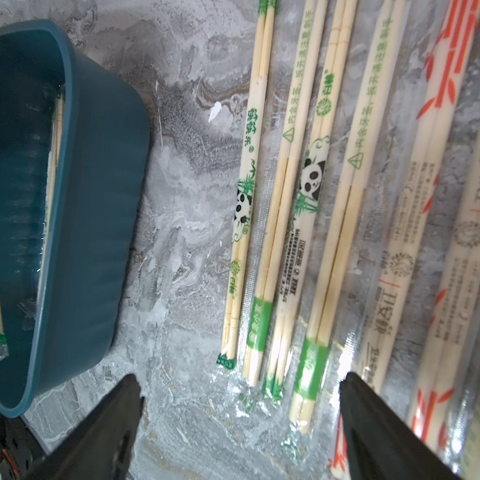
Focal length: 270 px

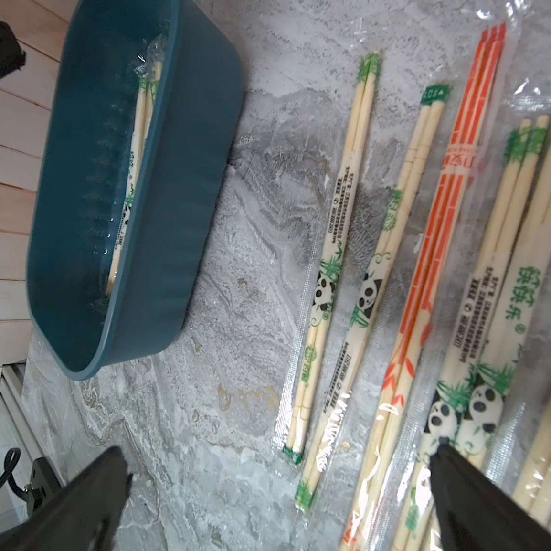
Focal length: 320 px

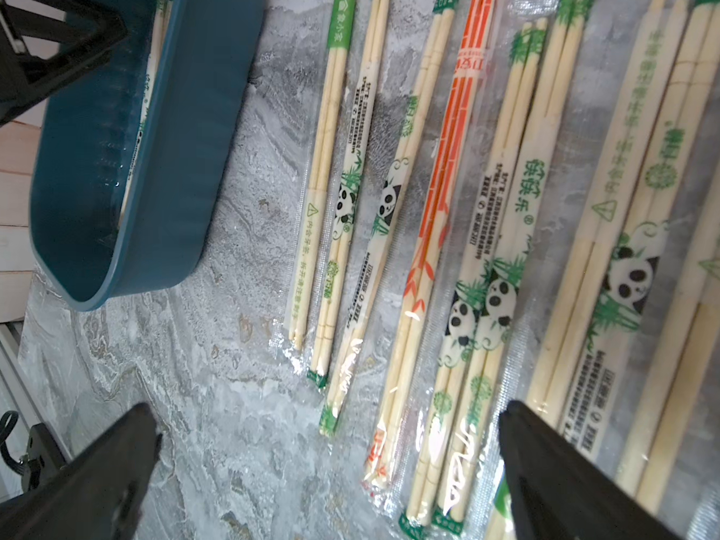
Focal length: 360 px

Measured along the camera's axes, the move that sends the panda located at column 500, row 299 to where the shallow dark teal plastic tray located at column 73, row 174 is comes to 28 cm left, 6 cm up and 16 cm forward.
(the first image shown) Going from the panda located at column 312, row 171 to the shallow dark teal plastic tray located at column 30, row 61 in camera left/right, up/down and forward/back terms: 21 cm left, 10 cm up and 8 cm forward.
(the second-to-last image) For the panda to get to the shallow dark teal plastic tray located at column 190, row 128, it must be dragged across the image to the left.
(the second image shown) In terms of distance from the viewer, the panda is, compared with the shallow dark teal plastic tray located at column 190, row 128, closer.
